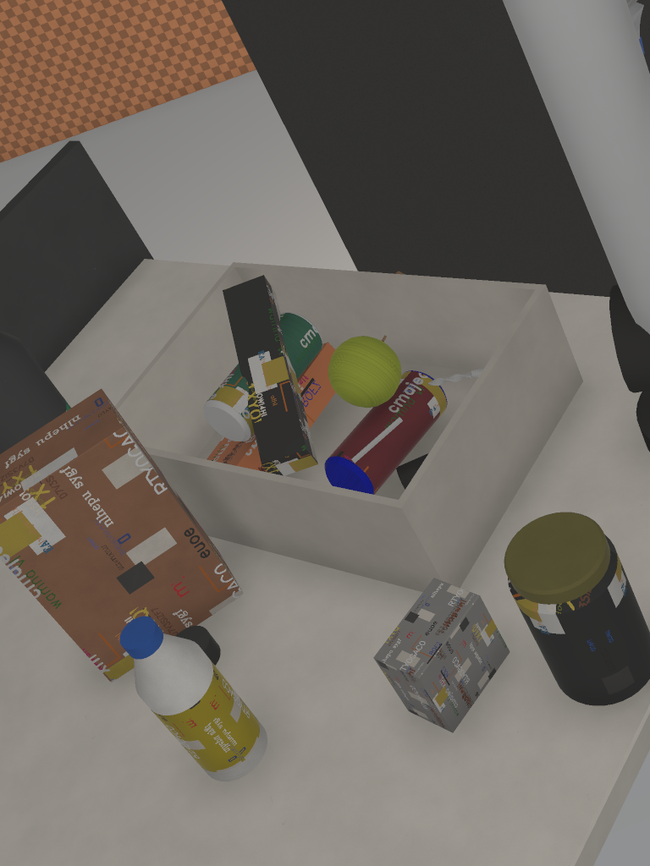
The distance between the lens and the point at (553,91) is 815 mm.
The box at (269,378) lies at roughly 1200 mm from the camera.
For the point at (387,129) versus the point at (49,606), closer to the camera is the point at (49,606).
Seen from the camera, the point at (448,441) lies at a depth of 1051 mm.
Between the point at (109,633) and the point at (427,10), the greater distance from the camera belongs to the point at (427,10).
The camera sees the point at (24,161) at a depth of 4070 mm.
